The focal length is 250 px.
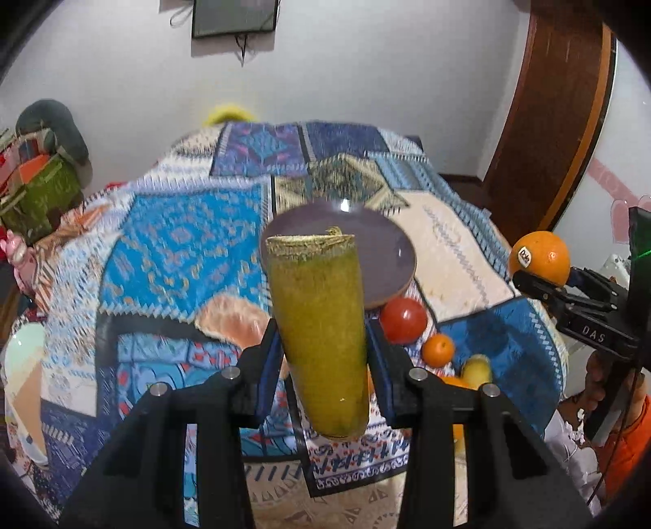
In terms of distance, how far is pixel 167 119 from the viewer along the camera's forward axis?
3.098 feet

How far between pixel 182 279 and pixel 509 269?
0.345 m

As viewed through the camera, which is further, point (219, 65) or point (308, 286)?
point (219, 65)

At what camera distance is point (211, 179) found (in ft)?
1.359

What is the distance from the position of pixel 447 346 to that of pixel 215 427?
0.732 feet

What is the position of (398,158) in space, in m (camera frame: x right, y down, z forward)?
(0.176, -0.252, 0.557)

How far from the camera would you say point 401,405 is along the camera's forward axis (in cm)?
6.7

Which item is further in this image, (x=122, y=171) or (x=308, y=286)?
(x=122, y=171)

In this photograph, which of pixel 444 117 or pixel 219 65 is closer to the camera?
pixel 219 65

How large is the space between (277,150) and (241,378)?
0.548 m

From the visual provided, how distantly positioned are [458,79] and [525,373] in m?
1.839

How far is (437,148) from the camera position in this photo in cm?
162.1

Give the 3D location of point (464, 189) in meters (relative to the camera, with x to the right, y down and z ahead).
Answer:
(1.190, -0.629, 1.871)

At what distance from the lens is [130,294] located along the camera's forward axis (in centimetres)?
21.9

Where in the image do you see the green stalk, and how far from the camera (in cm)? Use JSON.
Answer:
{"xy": [317, 325], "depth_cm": 9.1}

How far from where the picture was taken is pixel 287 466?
14.3cm

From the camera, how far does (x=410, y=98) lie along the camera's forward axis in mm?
1271

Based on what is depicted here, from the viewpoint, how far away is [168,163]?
1.306 ft
